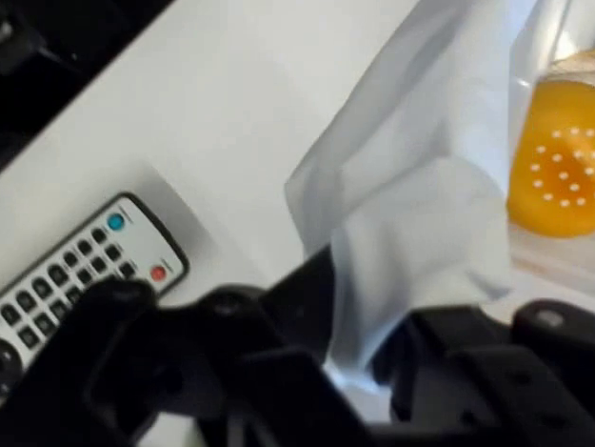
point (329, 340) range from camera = 0.146 meters
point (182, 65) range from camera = 0.348 meters
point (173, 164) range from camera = 0.352 meters
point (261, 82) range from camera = 0.353 meters
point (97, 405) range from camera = 0.100 meters
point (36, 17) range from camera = 1.132 meters
